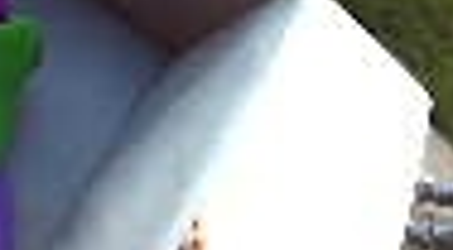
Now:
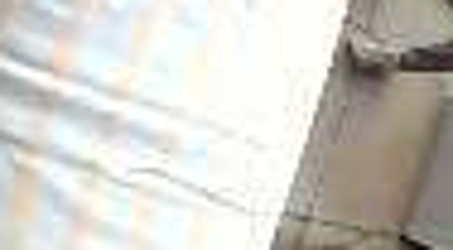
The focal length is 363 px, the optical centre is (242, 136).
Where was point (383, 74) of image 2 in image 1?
hidden
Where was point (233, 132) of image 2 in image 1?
out of view
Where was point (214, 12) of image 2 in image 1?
out of view
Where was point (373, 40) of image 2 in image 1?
hidden
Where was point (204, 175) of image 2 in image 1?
out of view
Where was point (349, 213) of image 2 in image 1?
out of view
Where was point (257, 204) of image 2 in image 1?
out of view
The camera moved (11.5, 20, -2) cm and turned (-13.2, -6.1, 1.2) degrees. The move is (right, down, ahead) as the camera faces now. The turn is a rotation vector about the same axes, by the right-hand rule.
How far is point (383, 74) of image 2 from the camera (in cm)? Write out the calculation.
In image 1: hidden, so can't triangulate
Estimated depth ≈ 147.8 cm
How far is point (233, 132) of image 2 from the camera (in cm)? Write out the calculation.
In image 1: out of view, so can't triangulate
Estimated depth ≈ 39.8 cm
